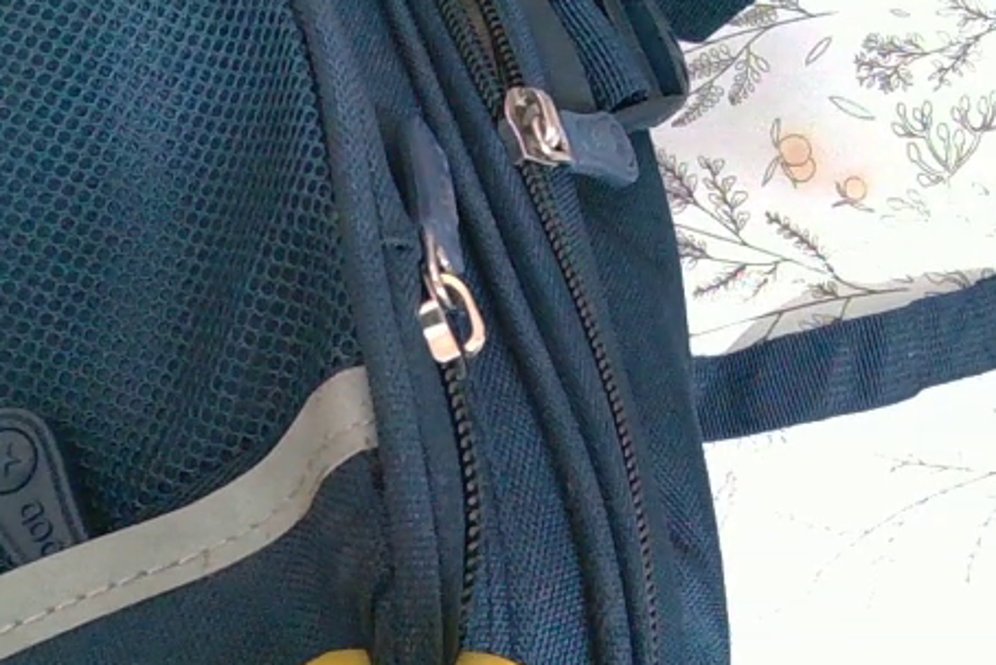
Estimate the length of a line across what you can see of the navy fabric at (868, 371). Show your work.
True size ~ 2.6 cm
Edge pixels: (854, 319), (879, 408)
Apparent size = sqrt((879 - 854)**2 + (408 - 319)**2) = 92 px
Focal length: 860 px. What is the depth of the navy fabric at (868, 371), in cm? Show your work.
Depth = focal length * true size / apparent size = 860 * 2.6 / 92 = 24.3 cm
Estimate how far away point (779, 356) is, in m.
0.230
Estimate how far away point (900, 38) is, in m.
0.242
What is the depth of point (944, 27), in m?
0.243
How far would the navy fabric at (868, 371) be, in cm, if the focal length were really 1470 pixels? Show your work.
Depth = focal length * true size / apparent size = 1470 * 2.6 / 92 = 41.5 cm
